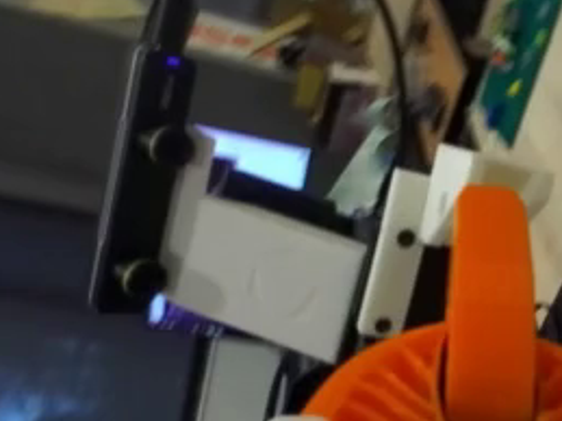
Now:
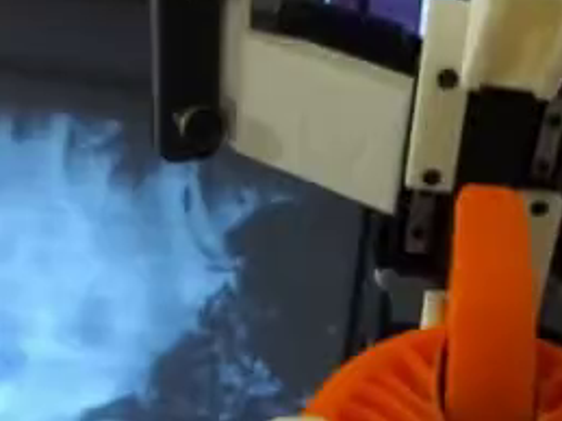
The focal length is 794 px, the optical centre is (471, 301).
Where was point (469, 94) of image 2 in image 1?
[426, 250]
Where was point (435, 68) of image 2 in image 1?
[396, 228]
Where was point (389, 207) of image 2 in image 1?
[330, 354]
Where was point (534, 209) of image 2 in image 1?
hidden
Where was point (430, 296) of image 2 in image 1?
out of view
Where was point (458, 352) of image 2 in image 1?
on the gripper
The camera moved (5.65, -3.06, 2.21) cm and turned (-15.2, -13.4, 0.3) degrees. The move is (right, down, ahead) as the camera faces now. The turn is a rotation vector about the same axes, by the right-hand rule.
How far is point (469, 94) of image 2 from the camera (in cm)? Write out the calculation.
In image 1: (426, 250)
Lens distortion: small
Corrected for the turn = (426, 250) rotated by (15.2, 13.4, -0.3) degrees = (616, 26)
Disparity in x = 616 - 469 = 147 px
Pixels from centre = 616 - 471 = 145 px
Depth = (focal length × move right - pixels from centre × move ahead) / disparity = (794 × 5.65 - 145 × 2.21) / 147 = (4486.1 - 320.45) / 147 = 4165.65 / 147 = 28.3 cm
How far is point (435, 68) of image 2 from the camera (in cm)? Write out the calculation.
In image 1: (396, 228)
Lens distortion: small
Corrected for the turn = (396, 228) rotated by (15.2, 13.4, -0.3) degrees = (584, 3)
Disparity in x = 584 - 435 = 149 px
Pixels from centre = 584 - 471 = 113 px
Depth = (focal length × move right - pixels from centre × move ahead) / disparity = (794 × 5.65 - 113 × 2.21) / 149 = (4486.1 - 249.73) / 149 = 4236.37 / 149 = 28.4 cm
